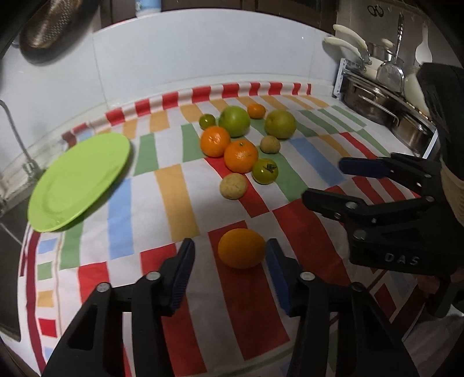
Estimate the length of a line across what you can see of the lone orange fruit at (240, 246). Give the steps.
Real size: about 3.2 cm
Edge pixels: (239, 269), (242, 228)
Apparent size = sqrt((242 - 239)^2 + (269 - 228)^2) = 41 px
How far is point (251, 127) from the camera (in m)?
0.295
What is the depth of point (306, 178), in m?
0.211
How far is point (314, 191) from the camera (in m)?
0.123
